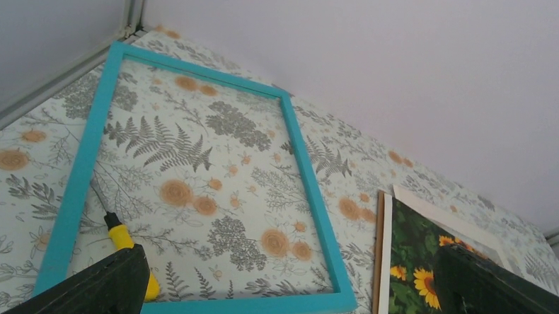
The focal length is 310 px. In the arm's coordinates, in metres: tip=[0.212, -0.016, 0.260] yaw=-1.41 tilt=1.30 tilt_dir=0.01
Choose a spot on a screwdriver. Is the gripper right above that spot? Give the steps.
Screwdriver: at (118, 234)
Where the gripper would land: below the picture
Gap right in the picture ≈ -0.069 m
Gap up in the picture ≈ 0.124 m
Picture right, in the arm's axes = (cos(yaw), sin(yaw)) = (cos(-1.41), sin(-1.41)) = (0.160, -0.987)
Picture up, in the arm's axes = (-sin(yaw), cos(yaw)) = (0.987, 0.160)
Move = gap right × picture right + gap up × picture up = -0.069 × (0.160, -0.987) + 0.124 × (0.987, 0.160) = (0.111, 0.088) m
Goal = tip + move = (0.212, -0.016) + (0.111, 0.088) = (0.323, 0.072) m
Distance to move = √(0.111² + 0.088²) = 0.142 m
Lined up (within 0.02 m)? 0.142 ≥ 0.02, so no
